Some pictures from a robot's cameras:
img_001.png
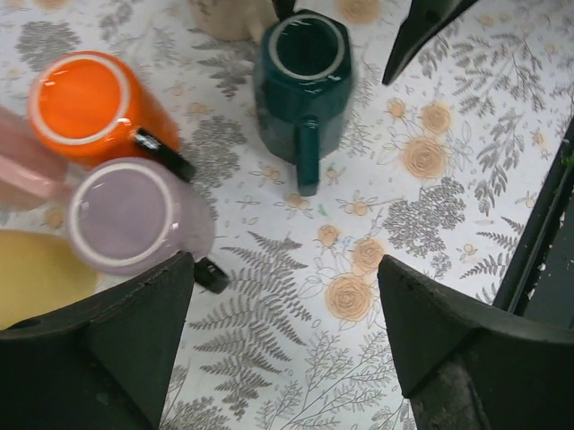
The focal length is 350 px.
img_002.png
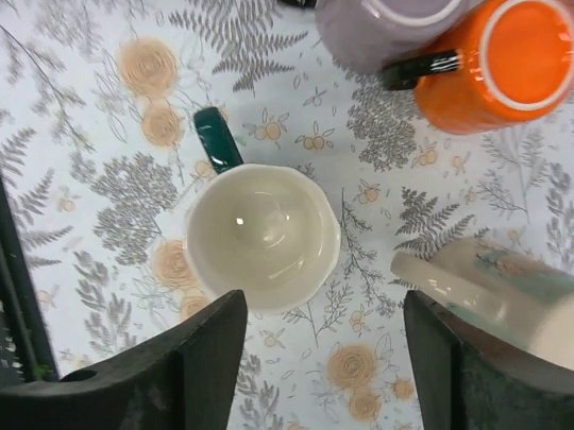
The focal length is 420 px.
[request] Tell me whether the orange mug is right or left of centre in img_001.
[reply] Left.
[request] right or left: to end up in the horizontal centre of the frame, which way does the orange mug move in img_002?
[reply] Left.
